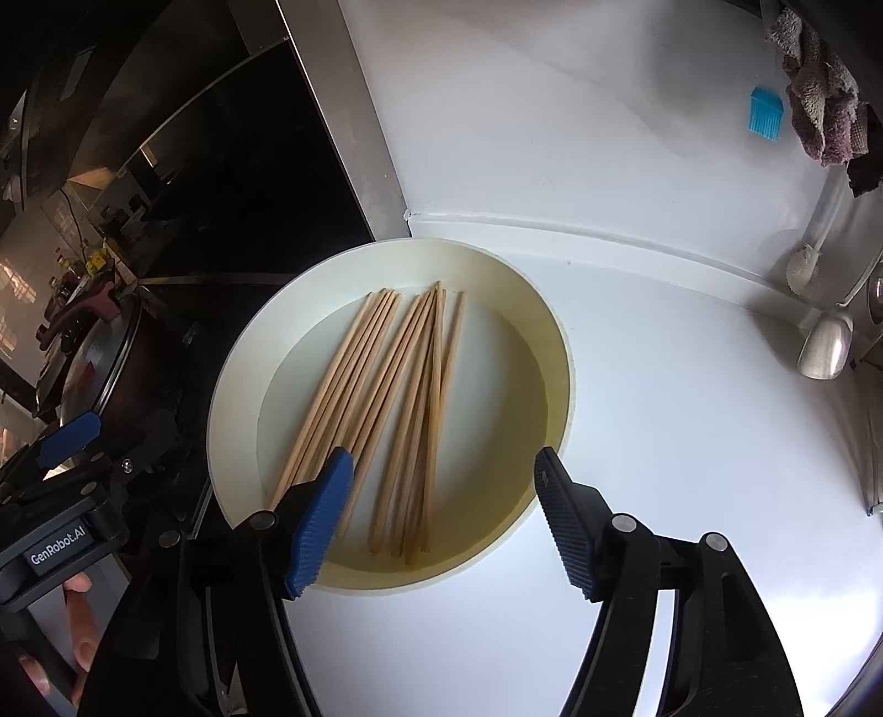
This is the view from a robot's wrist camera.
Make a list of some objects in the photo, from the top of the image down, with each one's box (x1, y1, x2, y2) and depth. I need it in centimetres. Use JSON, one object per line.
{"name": "cream round pan", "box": [208, 239, 574, 590], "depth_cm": 25.5}
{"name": "wooden chopstick", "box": [292, 289, 390, 484], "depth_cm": 24.5}
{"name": "wooden chopstick", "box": [311, 291, 401, 474], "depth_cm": 26.8}
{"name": "wooden chopstick", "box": [420, 291, 443, 550], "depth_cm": 26.1}
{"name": "wooden chopstick", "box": [421, 292, 466, 551], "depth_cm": 27.7}
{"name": "wooden chopstick", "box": [269, 293, 375, 510], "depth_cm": 27.6}
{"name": "wooden chopstick", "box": [337, 294, 433, 537], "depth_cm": 27.3}
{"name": "wooden chopstick", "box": [368, 325, 430, 553], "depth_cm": 21.9}
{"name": "blue silicone brush", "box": [285, 448, 354, 598], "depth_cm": 7.6}

